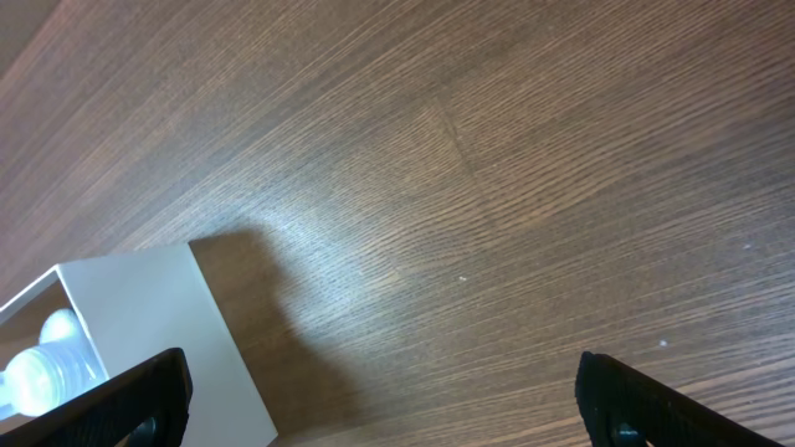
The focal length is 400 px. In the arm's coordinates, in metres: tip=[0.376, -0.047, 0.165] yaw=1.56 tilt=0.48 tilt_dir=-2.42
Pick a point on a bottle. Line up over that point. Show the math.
Bottle: at (44, 361)
Spot straight below the gripper: (485, 255)
Offset right in the image ≈ -0.248 m
Offset up in the image ≈ -0.063 m
Image right, in the arm's axes = (cos(yaw), sin(yaw)) = (cos(1.56), sin(1.56)) = (0.011, 1.000)
Image up, in the arm's axes = (-sin(yaw), cos(yaw)) = (-1.000, 0.011)
Move = offset right × image right + offset up × image up = -0.248 × (0.011, 1.000) + (-0.063) × (-1.000, 0.011) = (0.060, -0.249) m
Goal = tip + move = (0.376, -0.047) + (0.060, -0.249) = (0.436, -0.296) m
Distance to move = √(0.060² + (-0.249)²) = 0.256 m
Lined up before the move (within 0.02 m)? 0.256 ≥ 0.02, so no
